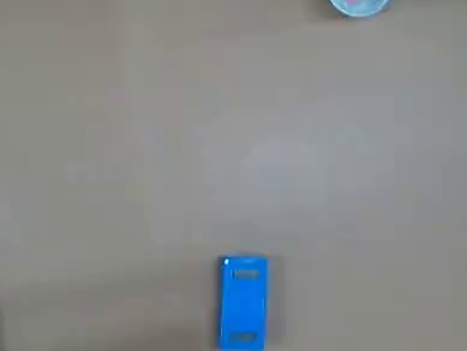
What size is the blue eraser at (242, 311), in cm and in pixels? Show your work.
True size: about 11.0 cm
Edges: (241, 349), (244, 255)
Apparent size = sqrt((244 - 241)^2 + (349 - 255)^2) = 94 px
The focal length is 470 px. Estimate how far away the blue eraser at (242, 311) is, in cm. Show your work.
Distance from the camera = focal length * true size / apparent size = 470 * 11.0 / 94 = 55.0 cm
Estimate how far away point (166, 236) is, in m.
0.56
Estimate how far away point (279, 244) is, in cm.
56.2
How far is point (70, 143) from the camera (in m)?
0.55
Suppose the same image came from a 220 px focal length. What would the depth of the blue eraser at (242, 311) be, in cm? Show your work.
Distance from the camera = focal length * true size / apparent size = 220 * 11.0 / 94 = 25.7 cm
